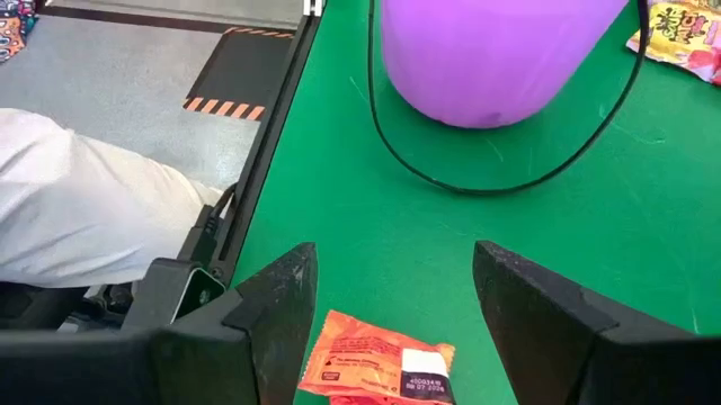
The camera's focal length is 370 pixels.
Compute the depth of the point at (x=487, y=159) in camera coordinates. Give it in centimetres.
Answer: The depth is 29.1 cm.
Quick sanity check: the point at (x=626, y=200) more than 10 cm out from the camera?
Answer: yes
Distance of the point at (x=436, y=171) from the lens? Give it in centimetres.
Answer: Its depth is about 28.6 cm.
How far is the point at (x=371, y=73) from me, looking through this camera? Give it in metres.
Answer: Maybe 0.251 m.
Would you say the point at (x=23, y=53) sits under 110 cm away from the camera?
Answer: no
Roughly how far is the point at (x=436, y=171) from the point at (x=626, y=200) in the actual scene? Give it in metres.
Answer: It comes to 0.142 m.
